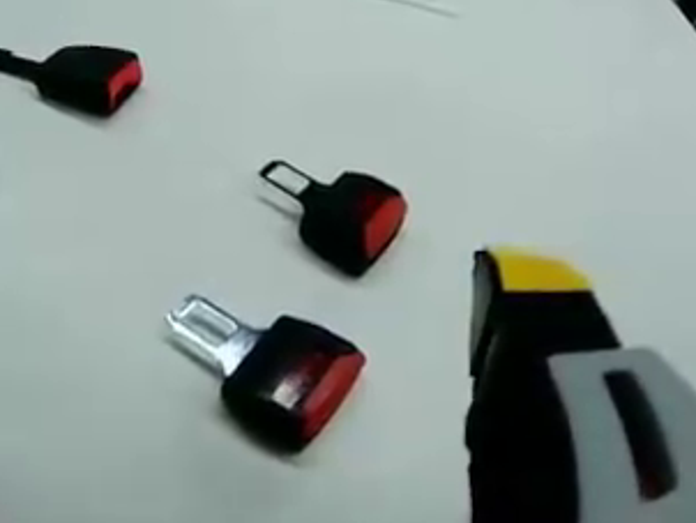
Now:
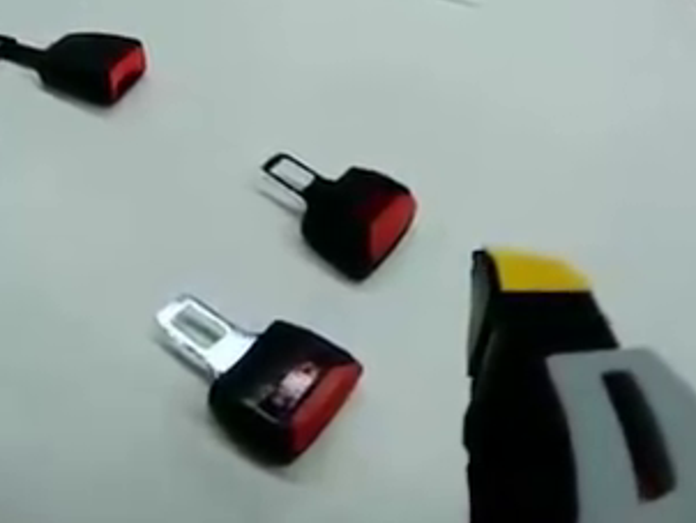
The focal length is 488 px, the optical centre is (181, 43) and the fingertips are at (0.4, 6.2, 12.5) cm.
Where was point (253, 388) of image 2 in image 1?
[265, 379]
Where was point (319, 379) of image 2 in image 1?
[326, 368]
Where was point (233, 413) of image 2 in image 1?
[246, 405]
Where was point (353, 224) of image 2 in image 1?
[349, 225]
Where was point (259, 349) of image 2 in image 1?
[266, 343]
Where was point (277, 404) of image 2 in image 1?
[289, 393]
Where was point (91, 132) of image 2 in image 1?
[89, 142]
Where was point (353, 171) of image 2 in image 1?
[347, 176]
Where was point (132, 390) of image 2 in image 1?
[141, 389]
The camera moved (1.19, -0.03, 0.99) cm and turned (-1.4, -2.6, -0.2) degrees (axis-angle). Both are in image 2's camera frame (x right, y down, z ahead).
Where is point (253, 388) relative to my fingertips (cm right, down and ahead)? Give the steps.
Match in image 1: (265, 379)
Lens distortion: large, but it has little effect on this depth
Corrected for the turn = (265, 379) rotated by (1.4, 2.6, 0.2) degrees = (285, 365)
Parallax in x = 285 - 253 = 32 px
Pixels from centre = 285 - 181 = 104 px
Depth = (focal length * move right - pixels from centre * move ahead) / parallax = (488 * 1.19 - 104 * 0.99) / 32 = (580.72 - 102.96) / 32 = 477.76 / 32 = 14.9 cm
Right of the camera ≈ 2.7 cm
Down from the camera ≈ 13.0 cm
From the fingertips = (right, down, depth) - fingertips = (2.7, 13.0, 14.9) - (0.4, 6.2, 12.5) = (2.3, 6.8, 2.4) cm
Between the fingers? no
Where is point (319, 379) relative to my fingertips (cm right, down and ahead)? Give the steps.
Match in image 1: (326, 368)
Lens distortion: too large to triangulate
Depth ≈ 14.2 cm
Right of the camera ≈ 5.0 cm
Down from the camera ≈ 12.3 cm
From the fingertips = (right, down, depth) - fingertips = (5.0, 12.3, 14.2) - (0.4, 6.2, 12.5) = (4.6, 6.1, 1.7) cm
Between the fingers? no
